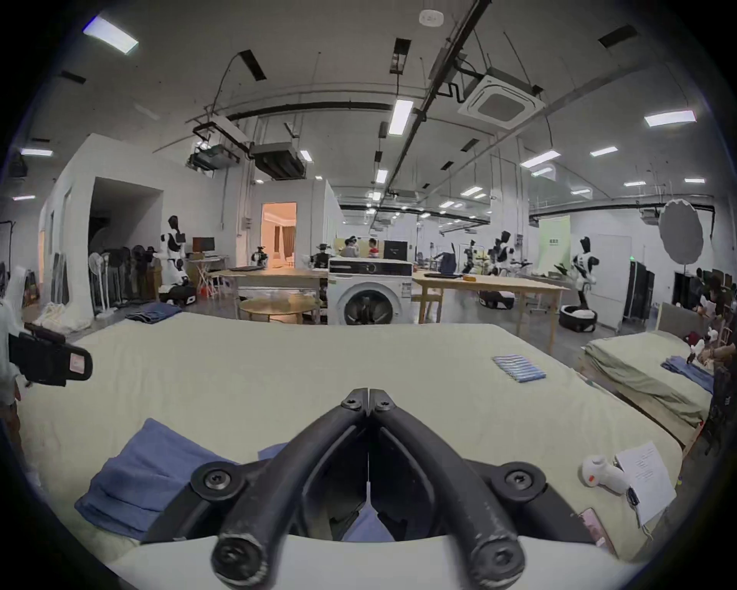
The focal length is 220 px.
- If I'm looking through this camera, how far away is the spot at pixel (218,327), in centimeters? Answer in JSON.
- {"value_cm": 81.9}
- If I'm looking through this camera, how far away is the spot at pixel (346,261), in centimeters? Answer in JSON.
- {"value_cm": 144.7}
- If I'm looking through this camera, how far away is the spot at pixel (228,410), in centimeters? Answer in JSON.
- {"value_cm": 37.3}
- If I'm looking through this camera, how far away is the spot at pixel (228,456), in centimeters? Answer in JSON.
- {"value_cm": 26.0}
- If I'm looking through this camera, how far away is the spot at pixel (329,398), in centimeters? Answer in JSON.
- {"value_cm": 47.1}
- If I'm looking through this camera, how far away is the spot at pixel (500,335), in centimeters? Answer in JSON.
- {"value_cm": 88.9}
